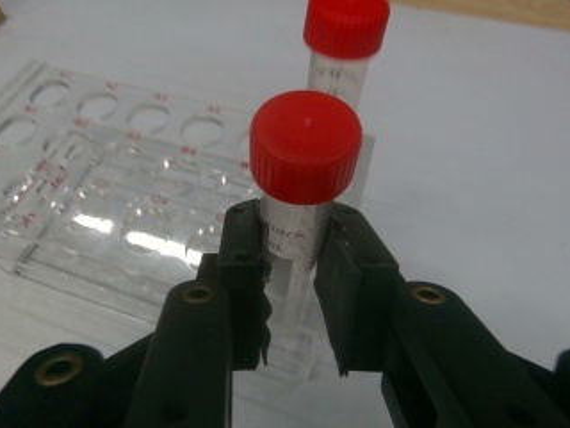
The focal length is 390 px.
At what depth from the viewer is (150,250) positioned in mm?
121

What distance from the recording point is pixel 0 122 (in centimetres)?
14.6

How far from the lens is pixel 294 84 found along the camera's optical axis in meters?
0.27

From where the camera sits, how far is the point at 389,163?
238mm

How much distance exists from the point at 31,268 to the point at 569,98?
1.146 ft

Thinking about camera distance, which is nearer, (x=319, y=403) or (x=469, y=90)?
(x=319, y=403)

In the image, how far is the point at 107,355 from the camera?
0.17m

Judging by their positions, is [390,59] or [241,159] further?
[390,59]

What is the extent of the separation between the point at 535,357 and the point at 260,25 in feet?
0.94

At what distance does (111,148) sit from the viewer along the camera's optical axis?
5.63 inches

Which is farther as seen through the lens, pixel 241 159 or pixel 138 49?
pixel 138 49

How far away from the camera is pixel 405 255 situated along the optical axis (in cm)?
20.5

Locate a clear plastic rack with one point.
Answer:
(81, 179)

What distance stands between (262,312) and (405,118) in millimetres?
217

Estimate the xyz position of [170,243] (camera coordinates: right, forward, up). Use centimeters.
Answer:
(-3.7, 12.3, -1.0)

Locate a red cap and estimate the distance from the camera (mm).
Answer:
(305, 148), 55 mm

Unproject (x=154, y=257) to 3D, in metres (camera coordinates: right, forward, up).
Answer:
(-0.042, 0.120, -0.014)

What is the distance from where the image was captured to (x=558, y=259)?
0.21 meters

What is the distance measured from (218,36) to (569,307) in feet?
0.93
